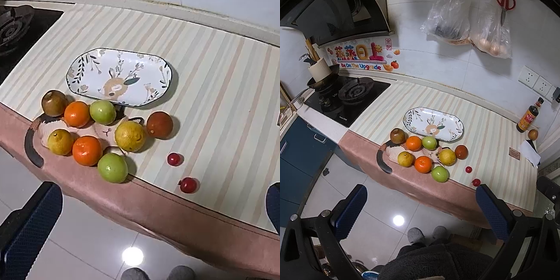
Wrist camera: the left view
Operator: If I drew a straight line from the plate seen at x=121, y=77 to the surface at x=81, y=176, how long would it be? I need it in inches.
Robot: 10.4 inches
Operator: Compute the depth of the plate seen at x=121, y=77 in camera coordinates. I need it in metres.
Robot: 0.609 metres
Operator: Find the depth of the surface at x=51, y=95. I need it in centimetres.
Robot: 56.1 centimetres
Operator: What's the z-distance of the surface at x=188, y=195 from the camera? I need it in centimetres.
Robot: 46.7 centimetres
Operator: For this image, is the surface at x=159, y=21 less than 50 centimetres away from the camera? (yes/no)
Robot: no
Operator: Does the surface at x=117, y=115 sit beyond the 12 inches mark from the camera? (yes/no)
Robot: yes
